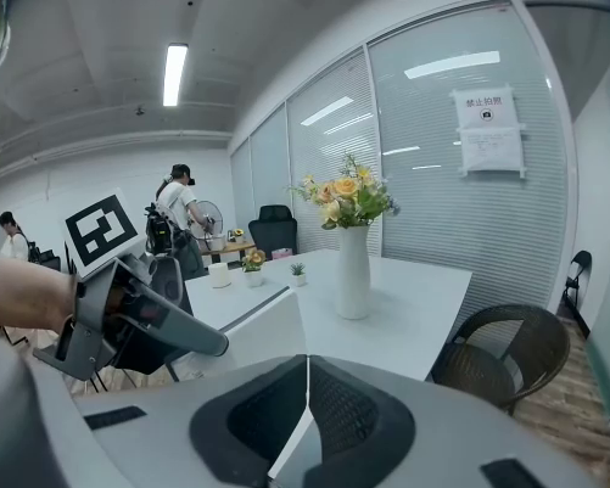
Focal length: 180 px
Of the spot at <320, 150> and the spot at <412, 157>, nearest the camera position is the spot at <412, 157>.
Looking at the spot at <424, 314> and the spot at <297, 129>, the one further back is the spot at <297, 129>.
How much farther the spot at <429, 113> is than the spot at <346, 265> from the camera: 42.9 centimeters.
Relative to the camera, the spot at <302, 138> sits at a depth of 176.4 centimeters.
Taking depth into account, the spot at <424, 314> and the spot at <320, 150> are 158.9 centimeters apart.
